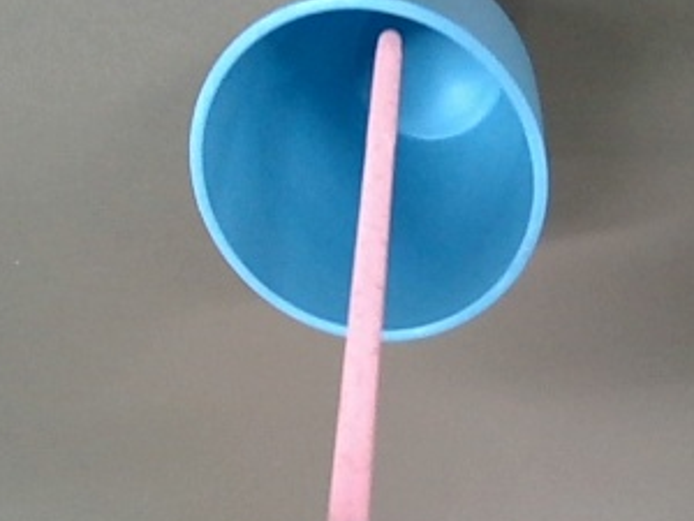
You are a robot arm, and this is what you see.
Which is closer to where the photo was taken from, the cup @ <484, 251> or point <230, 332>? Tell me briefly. The cup @ <484, 251>, it seems.
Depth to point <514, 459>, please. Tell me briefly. 35.0 cm.
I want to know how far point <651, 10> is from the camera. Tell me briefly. 26.9 cm from the camera.
